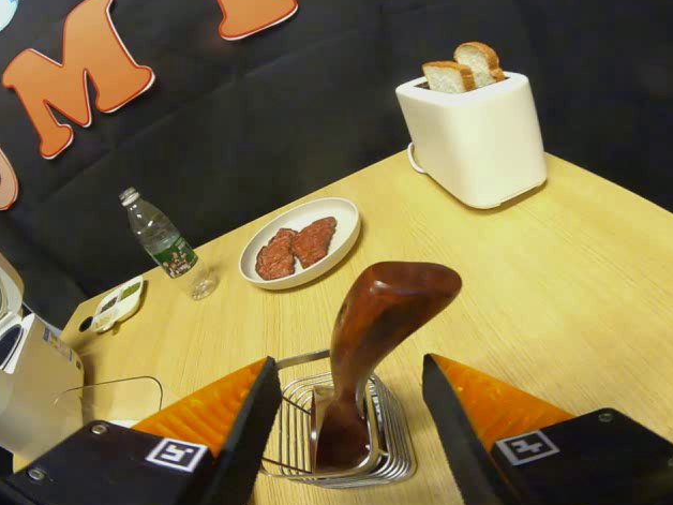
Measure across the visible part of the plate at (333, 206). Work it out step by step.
True span ≈ 20.0 cm
Edges: (242, 275), (359, 216)
Span in the image = √((359 - 242)² + (275 - 216)²) = 131 px
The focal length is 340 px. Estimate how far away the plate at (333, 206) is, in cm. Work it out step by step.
Depth = focal length × true span / span in the image = 340 × 20.0 / 131 = 51.9 cm
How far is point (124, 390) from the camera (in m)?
0.351
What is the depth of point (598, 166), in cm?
68.3
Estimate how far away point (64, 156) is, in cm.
56.3
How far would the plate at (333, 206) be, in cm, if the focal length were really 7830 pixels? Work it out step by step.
Depth = focal length × true span / span in the image = 7830 × 20.0 / 131 = 1195.4 cm
